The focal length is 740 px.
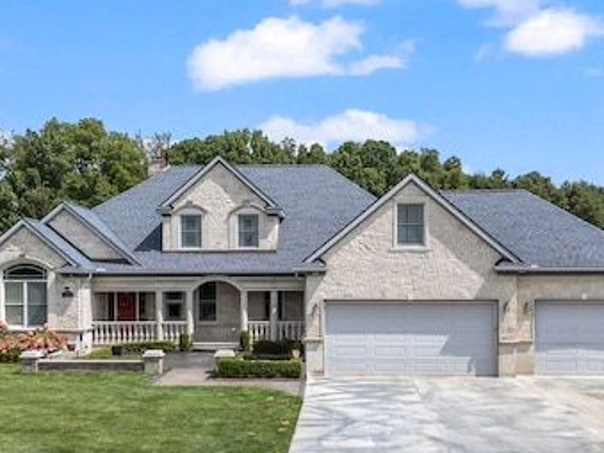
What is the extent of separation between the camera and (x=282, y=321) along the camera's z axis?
30.2m

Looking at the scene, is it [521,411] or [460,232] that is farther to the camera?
[460,232]

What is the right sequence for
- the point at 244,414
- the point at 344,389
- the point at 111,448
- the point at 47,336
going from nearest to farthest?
the point at 111,448 < the point at 244,414 < the point at 344,389 < the point at 47,336

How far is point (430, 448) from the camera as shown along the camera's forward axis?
1435cm

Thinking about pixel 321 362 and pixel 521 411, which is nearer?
pixel 521 411

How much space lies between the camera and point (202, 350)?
98.8 ft

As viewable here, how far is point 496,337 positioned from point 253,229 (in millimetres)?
11846

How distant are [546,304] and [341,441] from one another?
41.3 feet

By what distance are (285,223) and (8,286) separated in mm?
11886

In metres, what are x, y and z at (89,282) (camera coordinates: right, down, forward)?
(-8.64, 2.30, 30.14)

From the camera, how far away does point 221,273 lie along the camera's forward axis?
3009cm

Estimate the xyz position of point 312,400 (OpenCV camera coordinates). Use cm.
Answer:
(28, 457, 1947)

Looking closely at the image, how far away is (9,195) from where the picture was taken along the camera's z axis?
54857mm

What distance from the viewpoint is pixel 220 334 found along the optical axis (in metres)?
31.6

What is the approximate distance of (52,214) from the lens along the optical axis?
103ft

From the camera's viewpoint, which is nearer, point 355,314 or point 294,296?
point 355,314

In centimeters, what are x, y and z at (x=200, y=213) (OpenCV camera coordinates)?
(-435, -56, 3182)

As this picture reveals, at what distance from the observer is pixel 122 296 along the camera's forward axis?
3263 centimetres

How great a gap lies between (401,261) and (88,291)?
43.6ft

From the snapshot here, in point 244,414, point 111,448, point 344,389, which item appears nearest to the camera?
point 111,448

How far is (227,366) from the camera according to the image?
915 inches

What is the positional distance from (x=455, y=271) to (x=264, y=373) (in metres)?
6.96

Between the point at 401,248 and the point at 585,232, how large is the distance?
7.69m
